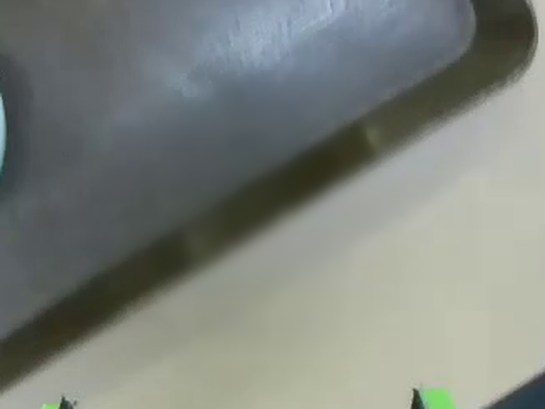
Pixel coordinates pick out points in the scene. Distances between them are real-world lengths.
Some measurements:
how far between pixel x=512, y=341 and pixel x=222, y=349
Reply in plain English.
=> I'd say 162 mm.
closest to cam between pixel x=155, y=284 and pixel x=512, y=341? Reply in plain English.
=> Pixel x=155, y=284 is the nearer one.
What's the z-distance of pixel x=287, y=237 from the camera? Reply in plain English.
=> Close to 300 mm.
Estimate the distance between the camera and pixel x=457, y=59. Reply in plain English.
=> It's 283 mm away.
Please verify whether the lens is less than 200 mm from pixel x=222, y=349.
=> No.
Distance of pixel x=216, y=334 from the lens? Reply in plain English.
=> It's roughly 307 mm from the lens.
